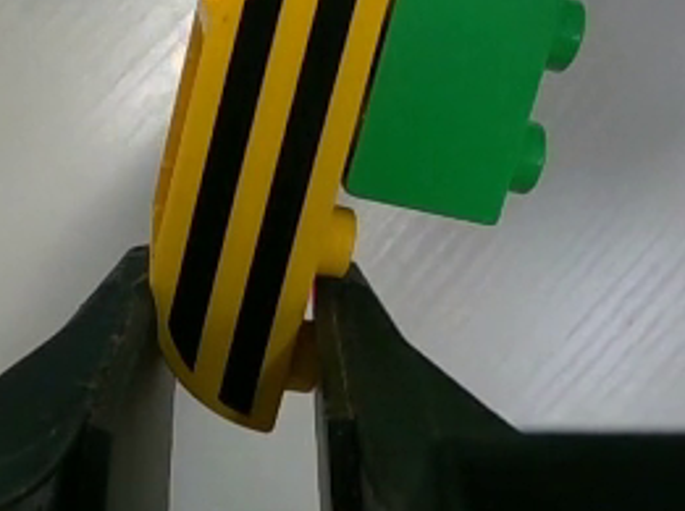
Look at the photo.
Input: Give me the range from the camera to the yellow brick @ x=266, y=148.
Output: Its depth is about 11.7 centimeters.
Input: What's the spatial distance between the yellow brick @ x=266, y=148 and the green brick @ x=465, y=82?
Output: About 2.4 centimeters, straight-line.
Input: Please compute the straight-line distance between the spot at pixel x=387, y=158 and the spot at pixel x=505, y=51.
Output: Roughly 1.8 centimeters.
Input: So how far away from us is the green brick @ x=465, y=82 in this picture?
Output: 11.7 centimeters, roughly.
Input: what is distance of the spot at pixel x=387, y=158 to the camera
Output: Estimated at 11.9 centimeters.
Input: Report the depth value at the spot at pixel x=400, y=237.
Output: I'd say 25.7 centimeters.
